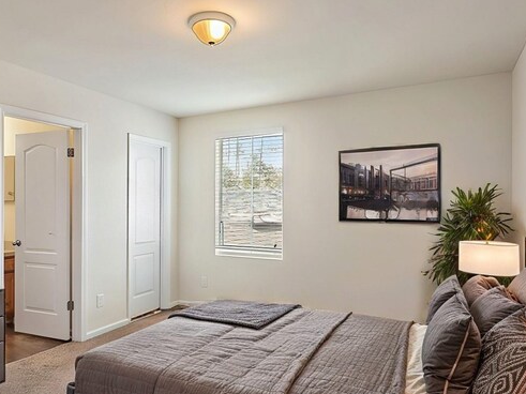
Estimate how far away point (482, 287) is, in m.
2.492
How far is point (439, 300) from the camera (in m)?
2.414
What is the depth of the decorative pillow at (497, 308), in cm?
193.0
